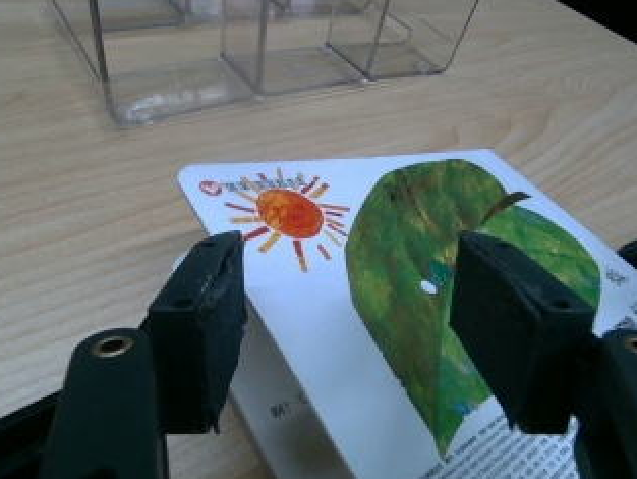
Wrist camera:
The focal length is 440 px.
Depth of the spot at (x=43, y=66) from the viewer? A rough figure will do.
242mm.
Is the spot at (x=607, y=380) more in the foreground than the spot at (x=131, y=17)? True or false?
True.
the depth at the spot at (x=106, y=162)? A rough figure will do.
203mm.
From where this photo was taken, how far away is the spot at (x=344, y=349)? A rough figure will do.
125mm.
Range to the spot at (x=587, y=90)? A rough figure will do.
359mm.
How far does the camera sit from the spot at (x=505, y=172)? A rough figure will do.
230mm.
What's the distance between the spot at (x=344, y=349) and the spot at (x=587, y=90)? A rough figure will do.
347mm.
